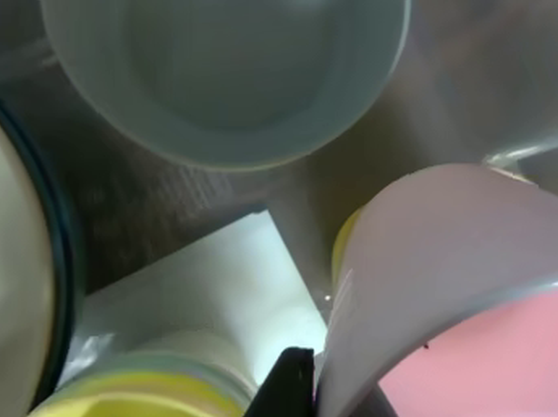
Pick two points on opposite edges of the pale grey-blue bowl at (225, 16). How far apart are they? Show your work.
Actual span ≈ 11.7 cm
Edges: (46, 33), (406, 33)
Span in pixels = 406 − 46 = 360 px
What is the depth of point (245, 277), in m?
0.234
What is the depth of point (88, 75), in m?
0.172
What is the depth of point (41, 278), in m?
0.139
